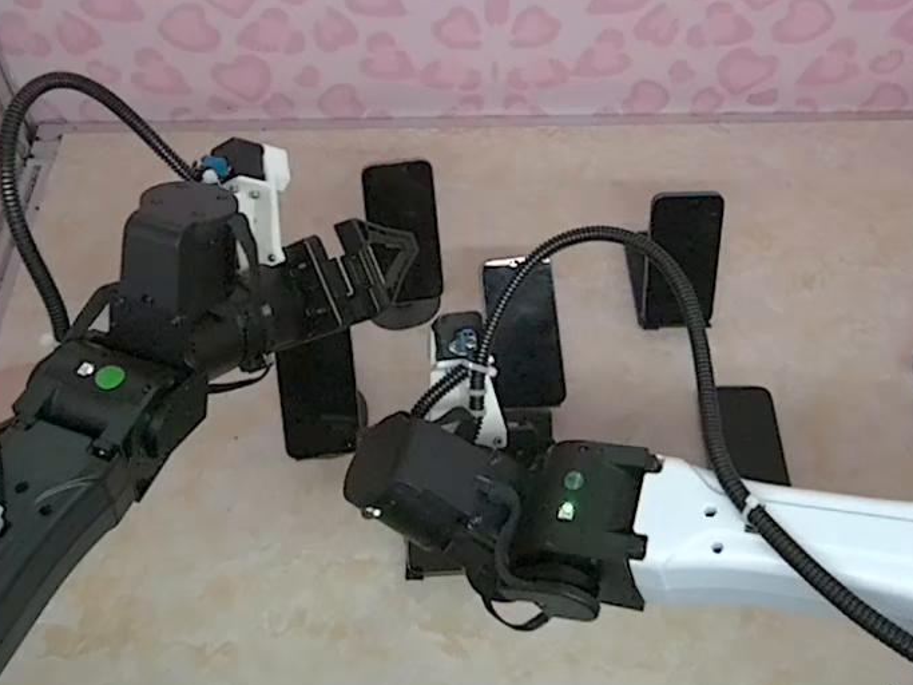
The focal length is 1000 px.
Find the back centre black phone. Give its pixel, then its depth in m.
(401, 193), 0.987 m
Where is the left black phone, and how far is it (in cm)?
(317, 385), 90.9 cm
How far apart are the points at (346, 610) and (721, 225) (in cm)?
49.8
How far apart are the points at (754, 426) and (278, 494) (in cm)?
45.9
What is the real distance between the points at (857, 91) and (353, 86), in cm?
62.6
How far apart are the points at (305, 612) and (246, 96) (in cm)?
62.6
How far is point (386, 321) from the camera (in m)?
1.049
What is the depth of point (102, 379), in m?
0.537
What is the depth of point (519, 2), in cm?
113.2
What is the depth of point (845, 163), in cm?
120.5
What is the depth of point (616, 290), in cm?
107.6
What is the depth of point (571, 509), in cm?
52.4
